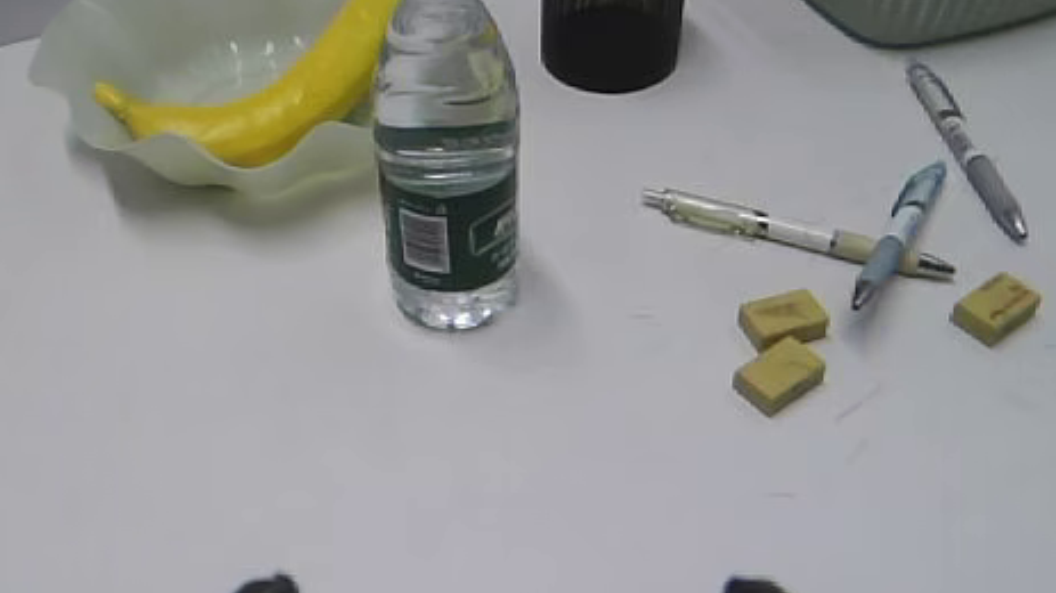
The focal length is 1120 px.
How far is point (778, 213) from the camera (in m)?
0.54
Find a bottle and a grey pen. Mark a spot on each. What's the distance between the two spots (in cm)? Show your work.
Bottle: pixel (445, 101), depth ≈ 41.4 cm
Grey pen: pixel (927, 85), depth ≈ 60.0 cm
Gap in the image plane ≈ 25.5 cm
Depth gap = 60.0 − 41.4 = 18.6 cm
Distance = √(gap in the image plane² + depth gap²) = √(25.5² + 18.6²) = 31.6 cm
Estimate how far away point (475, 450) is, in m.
0.45
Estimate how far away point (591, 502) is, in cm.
42.8
